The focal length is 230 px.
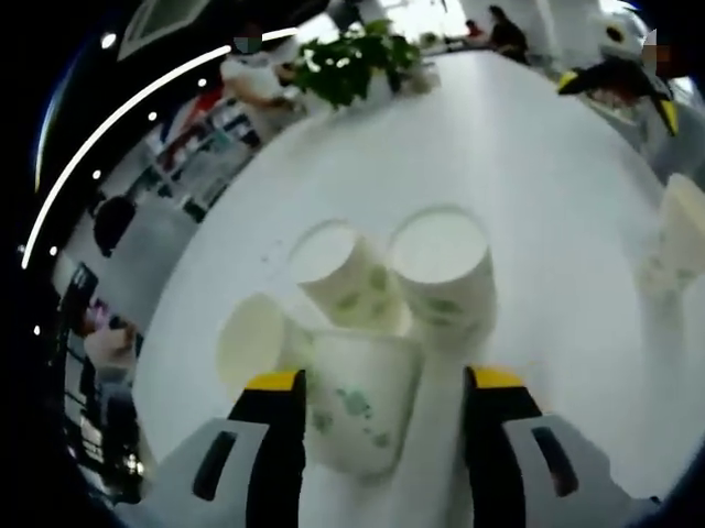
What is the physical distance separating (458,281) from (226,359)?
0.520ft

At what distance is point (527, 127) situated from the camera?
0.280 metres

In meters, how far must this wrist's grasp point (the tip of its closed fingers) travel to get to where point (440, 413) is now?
0.069

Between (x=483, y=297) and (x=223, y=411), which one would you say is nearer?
(x=483, y=297)

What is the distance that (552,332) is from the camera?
133 mm

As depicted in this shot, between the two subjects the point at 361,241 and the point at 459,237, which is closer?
the point at 459,237

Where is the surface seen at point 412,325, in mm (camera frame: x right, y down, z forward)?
(29, 44, 184)

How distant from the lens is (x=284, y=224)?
0.364 metres

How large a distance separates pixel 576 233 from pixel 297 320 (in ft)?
0.977

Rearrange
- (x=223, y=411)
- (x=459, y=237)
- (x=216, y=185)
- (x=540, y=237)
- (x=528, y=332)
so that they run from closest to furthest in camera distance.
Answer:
(x=459, y=237) → (x=528, y=332) → (x=540, y=237) → (x=223, y=411) → (x=216, y=185)

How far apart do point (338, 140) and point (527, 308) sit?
54.5cm

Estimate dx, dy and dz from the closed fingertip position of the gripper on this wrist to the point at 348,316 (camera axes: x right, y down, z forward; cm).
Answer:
(-1.7, -1.8, 3.9)

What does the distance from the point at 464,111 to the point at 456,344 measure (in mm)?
454

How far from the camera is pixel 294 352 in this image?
0.125m

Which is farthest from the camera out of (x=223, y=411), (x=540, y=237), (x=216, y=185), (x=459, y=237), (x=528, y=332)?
(x=216, y=185)

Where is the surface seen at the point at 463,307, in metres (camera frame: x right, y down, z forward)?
(0.045, 0.019, 0.115)

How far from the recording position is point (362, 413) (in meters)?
0.108

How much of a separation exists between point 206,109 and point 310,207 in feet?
17.224

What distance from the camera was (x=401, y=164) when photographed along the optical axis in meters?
0.331

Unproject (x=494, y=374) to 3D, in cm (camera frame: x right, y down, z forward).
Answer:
(5.1, 4.5, 8.6)

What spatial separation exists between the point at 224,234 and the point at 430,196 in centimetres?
49.3

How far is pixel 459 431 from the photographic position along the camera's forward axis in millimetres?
124

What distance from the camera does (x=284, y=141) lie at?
809 mm

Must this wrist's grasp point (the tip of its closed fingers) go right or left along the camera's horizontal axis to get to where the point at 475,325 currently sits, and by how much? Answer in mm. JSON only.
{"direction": "right", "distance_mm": 64}

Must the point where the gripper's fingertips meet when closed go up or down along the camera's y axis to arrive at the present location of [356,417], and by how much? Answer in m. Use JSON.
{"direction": "down", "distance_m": 0.028}

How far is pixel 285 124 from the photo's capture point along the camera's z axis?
3.387 feet
